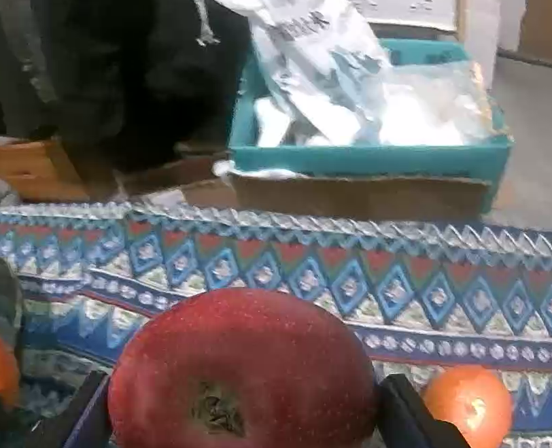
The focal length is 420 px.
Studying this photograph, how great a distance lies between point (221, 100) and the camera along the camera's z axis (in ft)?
2.179

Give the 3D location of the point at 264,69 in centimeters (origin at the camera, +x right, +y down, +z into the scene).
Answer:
(-1.3, -20.8, 53.7)

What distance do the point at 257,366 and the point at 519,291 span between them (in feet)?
0.993

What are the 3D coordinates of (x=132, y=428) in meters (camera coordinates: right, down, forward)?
(-0.034, 0.048, 0.087)

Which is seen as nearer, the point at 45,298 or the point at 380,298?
the point at 380,298

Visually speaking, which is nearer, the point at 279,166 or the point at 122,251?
the point at 122,251

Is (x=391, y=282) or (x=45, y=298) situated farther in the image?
(x=45, y=298)

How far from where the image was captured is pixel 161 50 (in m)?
0.618

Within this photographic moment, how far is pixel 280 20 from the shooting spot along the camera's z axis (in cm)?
47.7

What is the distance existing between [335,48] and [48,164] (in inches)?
28.02

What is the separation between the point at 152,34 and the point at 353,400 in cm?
65.7

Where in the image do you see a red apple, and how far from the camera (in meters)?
(240, 403), 0.085 meters

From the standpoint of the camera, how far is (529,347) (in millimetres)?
282

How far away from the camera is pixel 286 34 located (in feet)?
1.585

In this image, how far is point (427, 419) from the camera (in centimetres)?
8.6

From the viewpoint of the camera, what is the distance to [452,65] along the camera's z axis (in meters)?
0.428

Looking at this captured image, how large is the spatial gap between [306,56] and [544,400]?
1.504ft

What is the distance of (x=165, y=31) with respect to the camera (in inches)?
23.55
